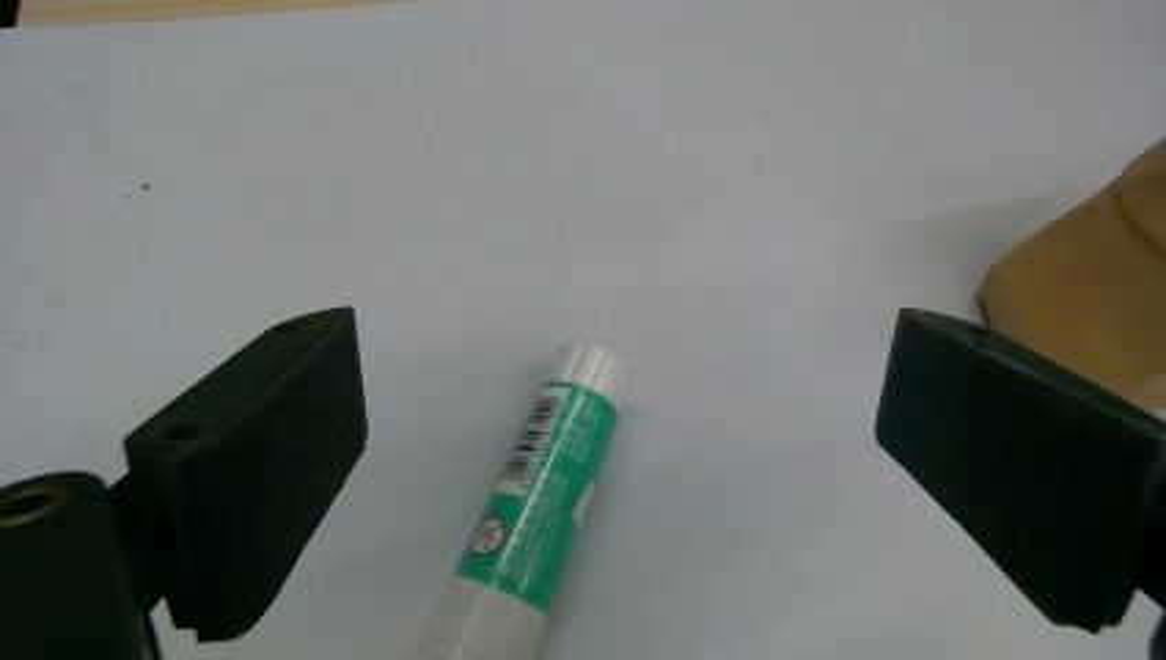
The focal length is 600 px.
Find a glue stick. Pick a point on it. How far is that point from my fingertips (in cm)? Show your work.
Where the fingertips would meet: pixel (636, 341), depth ≈ 11.2 cm
Glue stick: pixel (488, 625), depth ≈ 13.4 cm
Forward = object depth - fingertip depth = 13.4 - 11.2 = 2.2 cm
Right of the fingertips ≈ -3.1 cm
Down from the fingertips ≈ 6.5 cm
Distance = sqrt(forward^2 + right^2 + down^2) = sqrt(2.2^2 + (-3.1)^2 + 6.5^2) = 7.5 cm
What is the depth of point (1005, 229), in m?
0.25
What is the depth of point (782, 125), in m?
0.27
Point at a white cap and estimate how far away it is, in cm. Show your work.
Position in the image: (584, 364)
Opposite edges: (557, 355), (628, 385)
Apparent size = sqrt((628 - 557)^2 + (385 - 355)^2) = 77 px
Physical size ≈ 2.2 cm
Distance = focal length * physical size / apparent size = 600 * 2.2 / 77 = 17.1 cm
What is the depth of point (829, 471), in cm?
18.7
